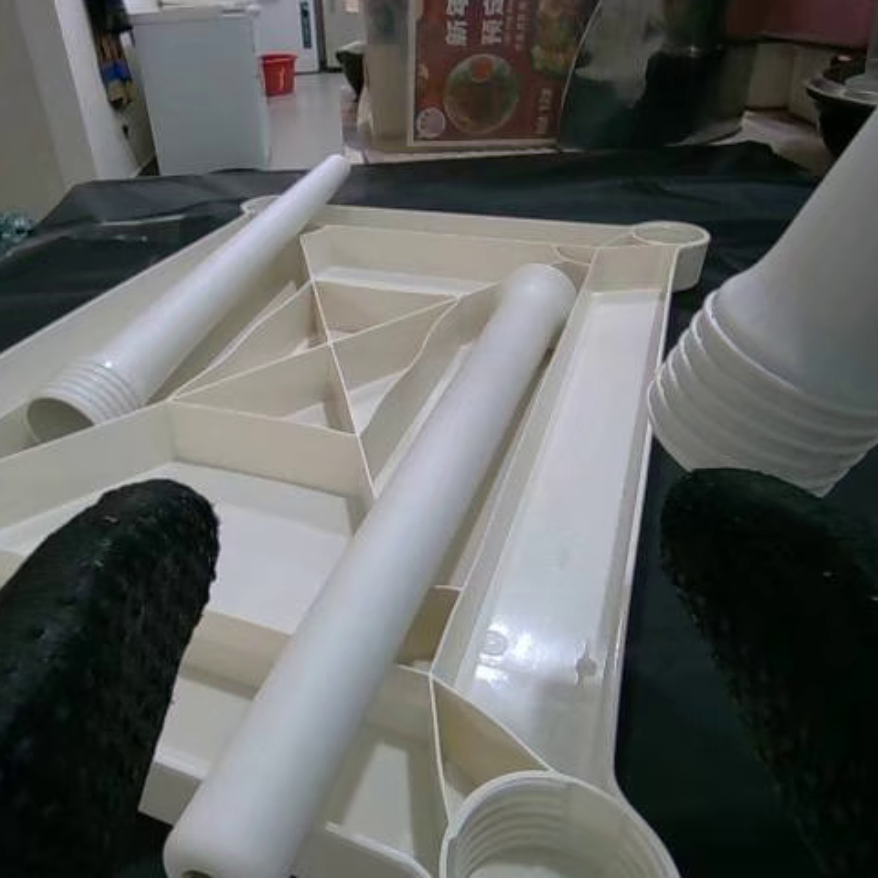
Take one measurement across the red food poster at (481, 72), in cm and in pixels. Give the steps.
Real size ≈ 19.1 cm
Edge pixels: (412, 72), (567, 72)
Size in the image = 567 - 412 = 155 px
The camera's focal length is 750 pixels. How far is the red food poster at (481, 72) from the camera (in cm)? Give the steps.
Depth = focal length · real size / size in the image = 750 · 19.1 / 155 = 92.4 cm
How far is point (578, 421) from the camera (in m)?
0.371
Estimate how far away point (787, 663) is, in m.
0.075
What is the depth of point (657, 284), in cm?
50.1
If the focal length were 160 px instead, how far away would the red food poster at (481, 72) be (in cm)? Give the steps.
Depth = focal length · real size / size in the image = 160 · 19.1 / 155 = 19.7 cm
